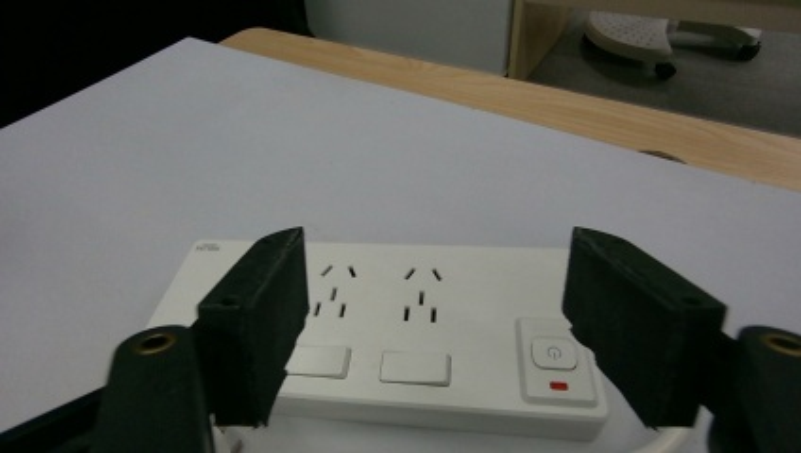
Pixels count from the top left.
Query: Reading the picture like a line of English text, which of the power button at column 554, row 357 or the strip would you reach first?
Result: The strip
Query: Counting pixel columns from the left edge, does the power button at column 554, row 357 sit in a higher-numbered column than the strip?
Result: Yes
